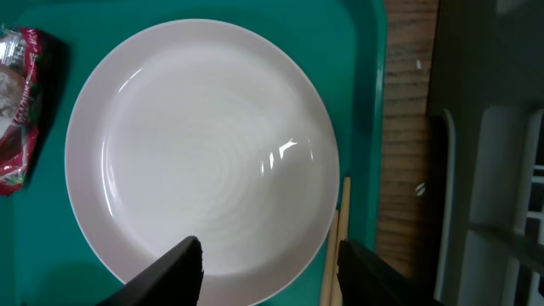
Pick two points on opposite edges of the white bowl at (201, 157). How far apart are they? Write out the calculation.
True size ≈ 18.9 cm
Edge pixels: (70, 121), (335, 200)
Apparent size = √((335 − 70)² + (200 − 121)²) = 277 px
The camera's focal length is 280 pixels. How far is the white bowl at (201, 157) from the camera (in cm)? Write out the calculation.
Distance from the camera = focal length × true size ÷ apparent size = 280 × 18.9 ÷ 277 = 19.1 cm
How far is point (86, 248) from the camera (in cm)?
22.0
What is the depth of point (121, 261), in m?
0.196
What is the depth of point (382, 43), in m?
0.153
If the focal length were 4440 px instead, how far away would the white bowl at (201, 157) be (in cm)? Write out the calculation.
Distance from the camera = focal length × true size ÷ apparent size = 4440 × 18.9 ÷ 277 = 302.9 cm
